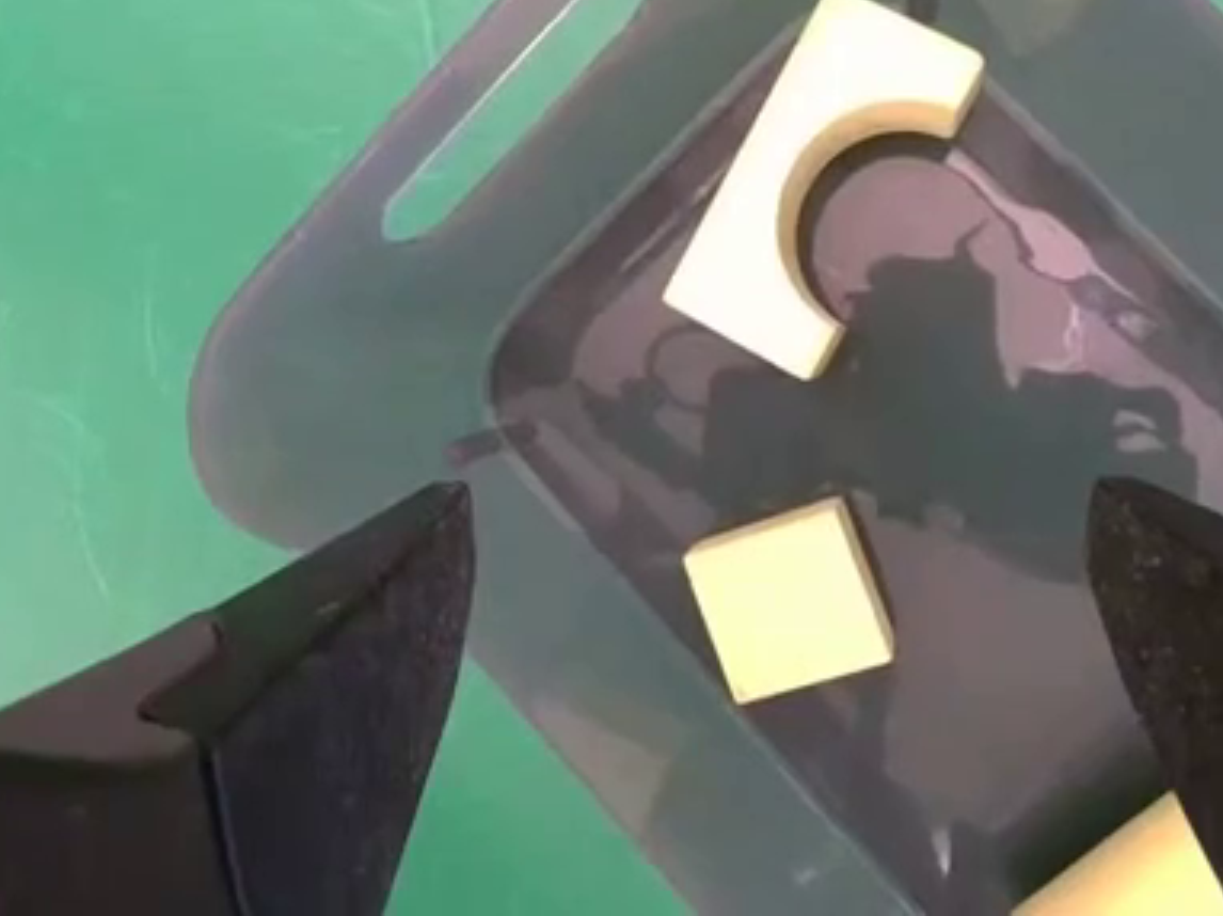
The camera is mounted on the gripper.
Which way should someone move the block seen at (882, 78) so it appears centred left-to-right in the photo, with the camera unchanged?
left
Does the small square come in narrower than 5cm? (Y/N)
Y
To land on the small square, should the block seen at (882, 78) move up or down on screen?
down
